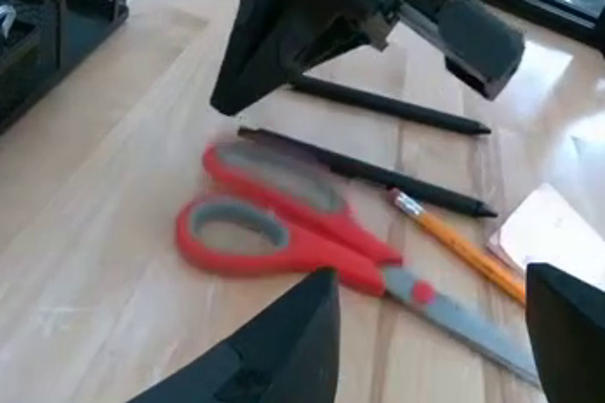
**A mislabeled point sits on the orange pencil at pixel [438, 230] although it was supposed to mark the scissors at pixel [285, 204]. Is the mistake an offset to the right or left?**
Right.

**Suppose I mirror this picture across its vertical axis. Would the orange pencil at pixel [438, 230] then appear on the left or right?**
Left.

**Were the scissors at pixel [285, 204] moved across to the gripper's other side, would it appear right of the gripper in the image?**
Yes.

